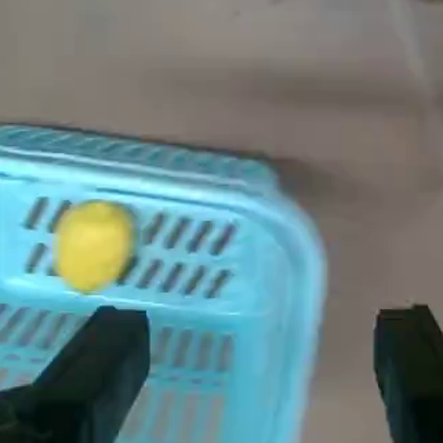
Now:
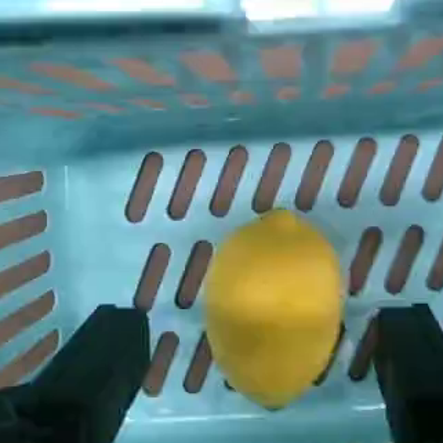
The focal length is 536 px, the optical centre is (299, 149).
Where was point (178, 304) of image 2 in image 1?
[48, 231]
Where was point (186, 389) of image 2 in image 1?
[46, 273]
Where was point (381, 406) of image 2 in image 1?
[150, 303]
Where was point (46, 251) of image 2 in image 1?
out of view
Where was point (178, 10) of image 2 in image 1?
[2, 183]
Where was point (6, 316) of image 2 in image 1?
out of view
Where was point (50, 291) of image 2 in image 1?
out of view
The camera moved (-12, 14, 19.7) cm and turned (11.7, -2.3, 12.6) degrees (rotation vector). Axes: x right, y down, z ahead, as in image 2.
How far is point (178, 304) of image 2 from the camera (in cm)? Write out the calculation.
In image 1: (48, 231)
Lens distortion: small
With the camera's turn undone = (48, 231) rotated by (-11.7, 2.3, -12.6) degrees = (96, 399)
Shift in y = 399 - 304 = 95 px
Pixels from centre = 399 - 149 = 250 px
Depth = (focal length * move down - pixels from centre * move ahead) / shift = (536 * 14 - 250 * 19.7) / 95 = (7504 - 4925) / 95 = 2579 / 95 = 27.1 cm
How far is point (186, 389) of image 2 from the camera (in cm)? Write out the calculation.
In image 1: (46, 273)
Lens distortion: small
With the camera's turn undone = (46, 273) rotated by (-11.7, 2.3, -12.6) degrees = (100, 447)
Shift in x = 100 - 186 = -86 px
Pixels from centre = 100 - 299 = -199 px
Depth = (focal length * move right - pixels from centre * move ahead) / shift = (536 * (-12) - (-199) * 19.7) / (-86) = (-6432 - (-3920.3)) / (-86) = -2511.7 / (-86) = 29.2 cm
